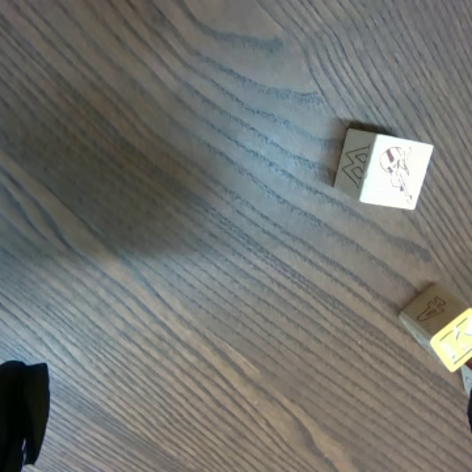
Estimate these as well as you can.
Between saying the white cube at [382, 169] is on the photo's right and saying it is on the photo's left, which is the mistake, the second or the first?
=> the second
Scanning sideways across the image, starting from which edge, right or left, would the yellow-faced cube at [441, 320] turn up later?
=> left
